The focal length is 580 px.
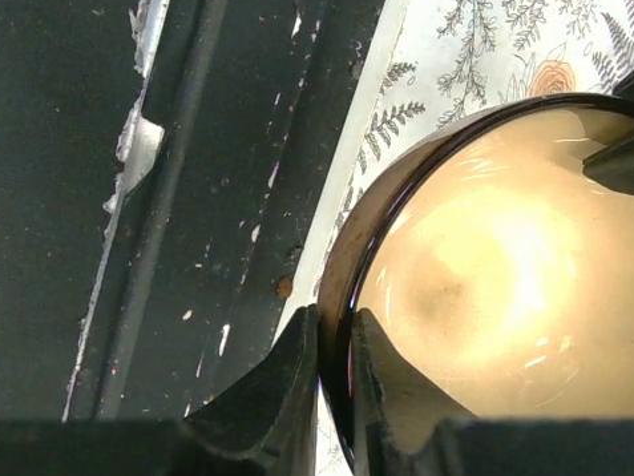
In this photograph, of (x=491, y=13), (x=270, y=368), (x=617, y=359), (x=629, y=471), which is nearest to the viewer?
(x=629, y=471)

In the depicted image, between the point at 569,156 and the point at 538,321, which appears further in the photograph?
the point at 538,321

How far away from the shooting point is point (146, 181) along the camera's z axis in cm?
21.0

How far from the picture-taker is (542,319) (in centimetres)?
19.9

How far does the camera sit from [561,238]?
0.188m

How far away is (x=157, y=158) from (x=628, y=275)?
6.55 inches

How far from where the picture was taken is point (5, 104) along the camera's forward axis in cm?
17.9

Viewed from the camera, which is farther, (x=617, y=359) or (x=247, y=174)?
(x=247, y=174)

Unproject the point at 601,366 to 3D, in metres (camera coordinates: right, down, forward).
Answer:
(0.097, 0.044, 0.190)

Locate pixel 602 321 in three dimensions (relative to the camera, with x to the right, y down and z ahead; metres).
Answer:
(0.097, 0.028, 0.190)

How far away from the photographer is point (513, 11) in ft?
0.912

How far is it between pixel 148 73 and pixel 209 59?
24 mm

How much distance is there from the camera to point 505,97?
0.293 meters

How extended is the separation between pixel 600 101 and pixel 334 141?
128 mm

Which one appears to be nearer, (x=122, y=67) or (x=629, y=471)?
(x=629, y=471)

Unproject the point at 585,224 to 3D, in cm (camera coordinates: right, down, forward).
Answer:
(8.7, -0.4, 18.2)

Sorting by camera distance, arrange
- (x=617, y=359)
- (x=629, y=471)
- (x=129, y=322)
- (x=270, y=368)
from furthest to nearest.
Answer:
(x=129, y=322)
(x=617, y=359)
(x=270, y=368)
(x=629, y=471)

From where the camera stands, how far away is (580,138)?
0.154m

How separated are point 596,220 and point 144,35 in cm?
15.9

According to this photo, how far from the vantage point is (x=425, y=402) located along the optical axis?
8.2 centimetres

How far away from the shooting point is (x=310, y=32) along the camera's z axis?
8.90 inches

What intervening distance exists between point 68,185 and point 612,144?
169mm
